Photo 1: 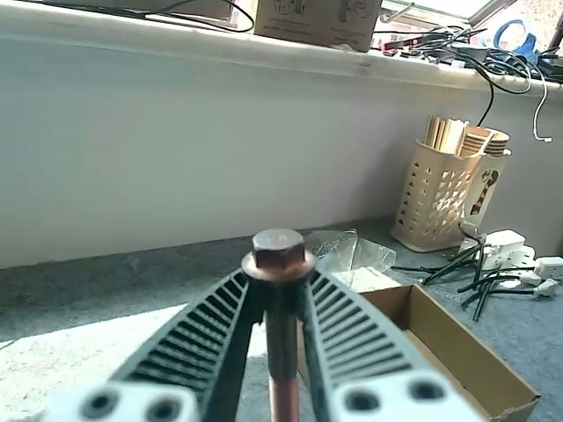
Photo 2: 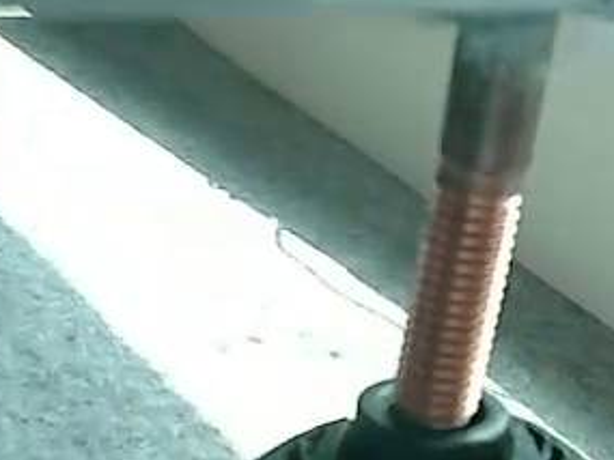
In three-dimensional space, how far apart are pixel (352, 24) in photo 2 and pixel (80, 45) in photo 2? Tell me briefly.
It comes to 16.6 cm.
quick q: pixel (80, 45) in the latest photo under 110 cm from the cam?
Yep
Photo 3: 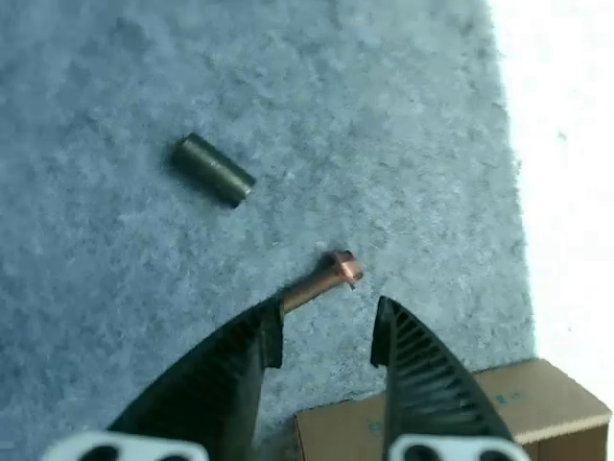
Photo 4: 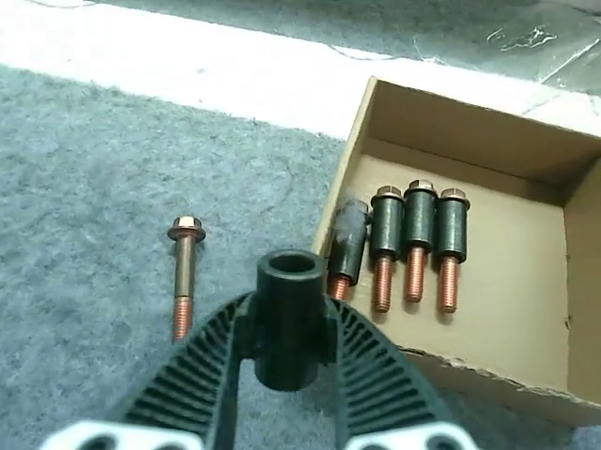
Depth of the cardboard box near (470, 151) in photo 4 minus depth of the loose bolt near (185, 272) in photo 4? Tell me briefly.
Something like 5.4 cm.
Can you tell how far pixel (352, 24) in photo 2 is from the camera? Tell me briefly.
Roughly 62.8 cm.
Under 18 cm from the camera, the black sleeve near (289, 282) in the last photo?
Yep
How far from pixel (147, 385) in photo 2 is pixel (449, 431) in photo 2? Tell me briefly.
Just about 25.5 cm.
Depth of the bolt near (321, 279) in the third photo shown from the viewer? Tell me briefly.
It's roughly 21.0 cm from the lens.
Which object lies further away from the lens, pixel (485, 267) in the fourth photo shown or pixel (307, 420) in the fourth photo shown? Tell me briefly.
That would be pixel (485, 267) in the fourth photo shown.
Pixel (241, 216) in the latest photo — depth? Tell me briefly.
It's about 25.6 cm away.
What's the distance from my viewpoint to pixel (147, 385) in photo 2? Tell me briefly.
Its depth is about 36.0 cm.
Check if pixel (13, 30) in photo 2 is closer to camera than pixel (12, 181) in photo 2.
Nope
